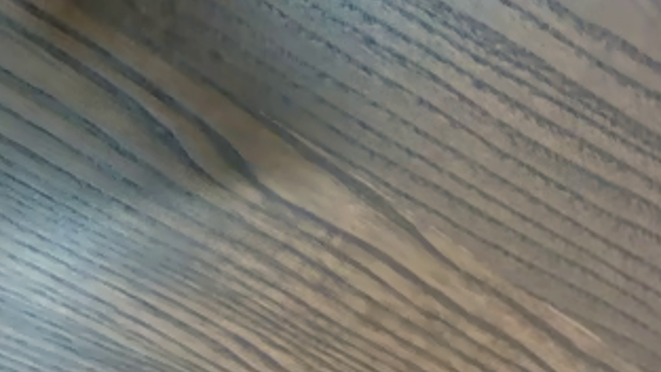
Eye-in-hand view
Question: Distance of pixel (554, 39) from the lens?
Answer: 6.4 in.

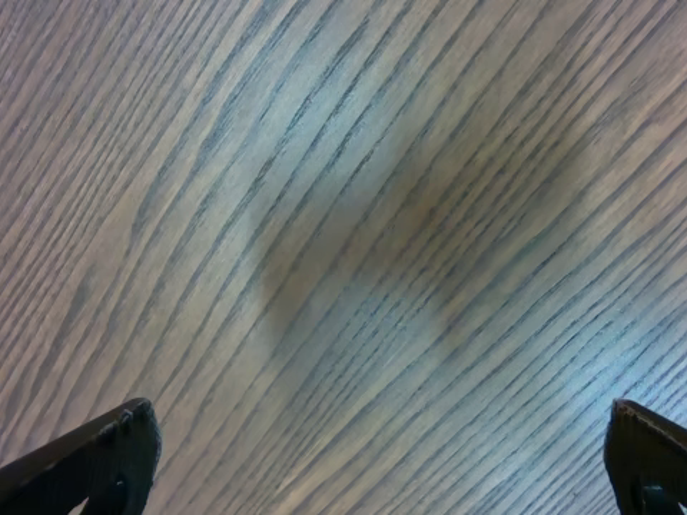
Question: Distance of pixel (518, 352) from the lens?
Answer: 6.1 in.

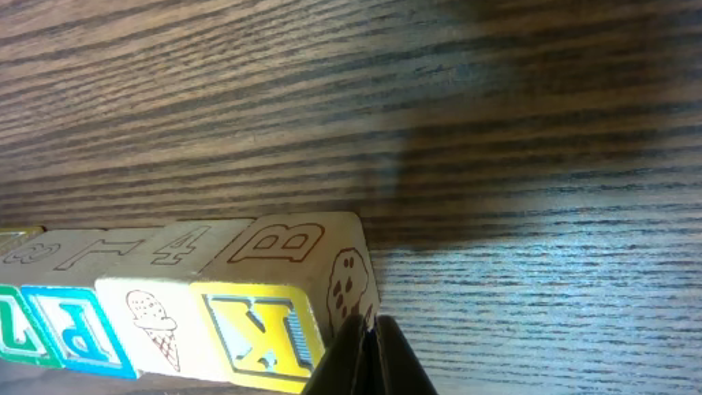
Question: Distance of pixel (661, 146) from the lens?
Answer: 3.1 in.

